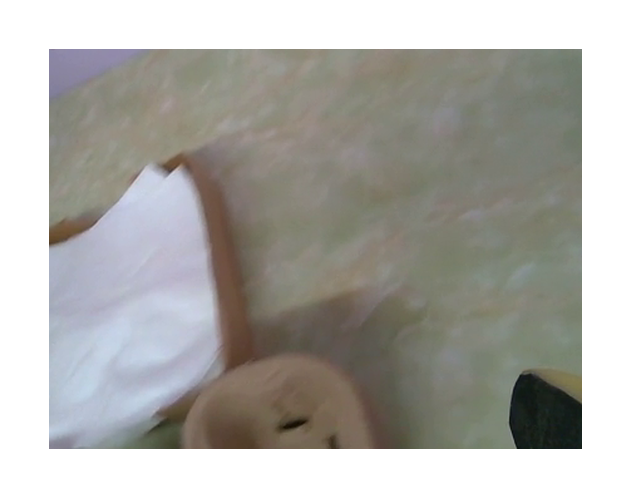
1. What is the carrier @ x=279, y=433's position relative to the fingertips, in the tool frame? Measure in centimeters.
0.8 centimetres to the right, 17.9 centimetres down and 14.4 centimetres forward to get there.
